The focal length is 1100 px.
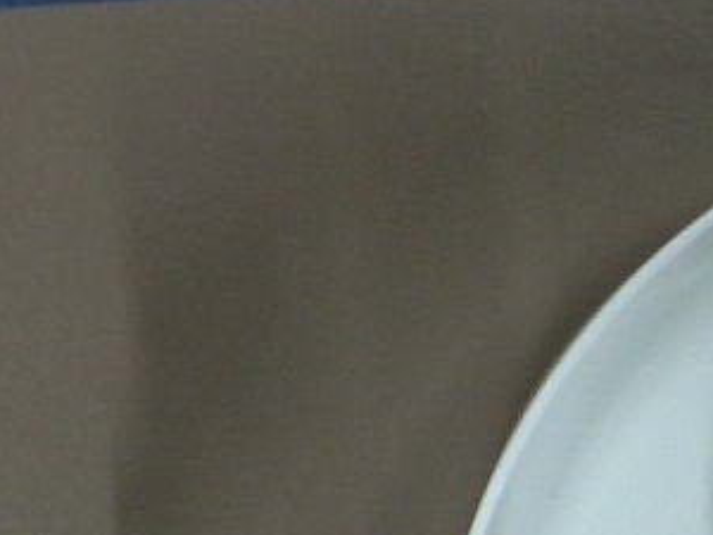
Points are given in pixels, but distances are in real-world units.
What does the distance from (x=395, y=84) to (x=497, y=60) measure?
0.67 inches

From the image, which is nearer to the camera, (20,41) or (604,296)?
(20,41)

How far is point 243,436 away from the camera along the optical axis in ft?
0.599

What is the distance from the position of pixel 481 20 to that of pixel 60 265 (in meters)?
0.078

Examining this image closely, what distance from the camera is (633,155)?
7.30 inches

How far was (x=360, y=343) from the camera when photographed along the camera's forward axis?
18.3 cm

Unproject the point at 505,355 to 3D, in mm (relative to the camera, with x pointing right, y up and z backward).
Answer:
(24, -14, -187)

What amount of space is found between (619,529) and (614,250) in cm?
4.5

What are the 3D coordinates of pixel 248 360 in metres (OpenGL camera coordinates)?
(-0.018, -0.015, -0.181)

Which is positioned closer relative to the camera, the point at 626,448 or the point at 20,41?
the point at 20,41

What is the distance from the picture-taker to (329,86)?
17.6 centimetres

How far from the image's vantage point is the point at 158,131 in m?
0.173

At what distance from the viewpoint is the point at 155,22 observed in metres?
0.170

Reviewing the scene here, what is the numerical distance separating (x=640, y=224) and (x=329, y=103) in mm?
55

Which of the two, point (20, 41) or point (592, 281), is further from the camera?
point (592, 281)

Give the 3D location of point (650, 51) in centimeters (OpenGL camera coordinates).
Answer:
(4.7, 3.5, -18.3)

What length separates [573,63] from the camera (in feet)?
0.595

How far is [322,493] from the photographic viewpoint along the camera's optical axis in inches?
7.33

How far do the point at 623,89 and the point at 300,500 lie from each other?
8.5 cm

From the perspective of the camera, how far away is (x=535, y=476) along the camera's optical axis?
0.608ft

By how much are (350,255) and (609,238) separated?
43 mm
